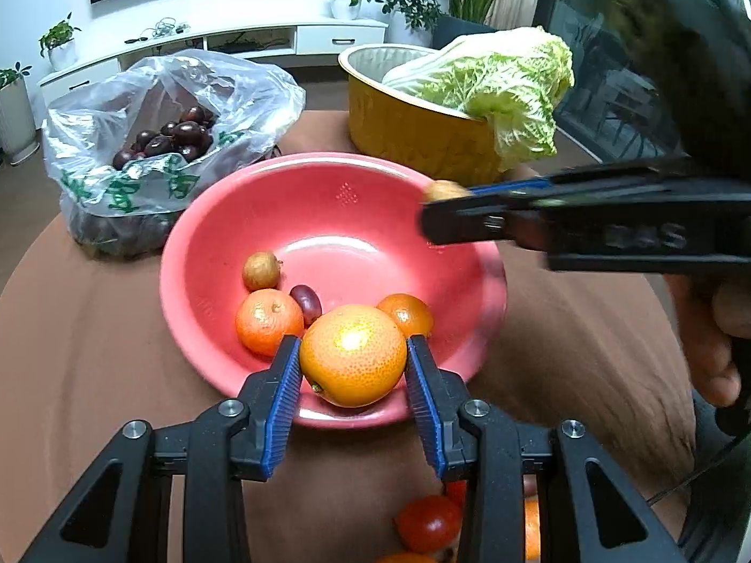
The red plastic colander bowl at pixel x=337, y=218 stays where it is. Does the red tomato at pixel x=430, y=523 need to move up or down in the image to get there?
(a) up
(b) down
a

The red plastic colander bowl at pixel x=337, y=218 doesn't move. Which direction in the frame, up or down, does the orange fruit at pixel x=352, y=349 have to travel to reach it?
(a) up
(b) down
a

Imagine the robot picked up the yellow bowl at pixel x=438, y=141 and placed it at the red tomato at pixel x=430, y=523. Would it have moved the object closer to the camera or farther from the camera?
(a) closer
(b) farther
a

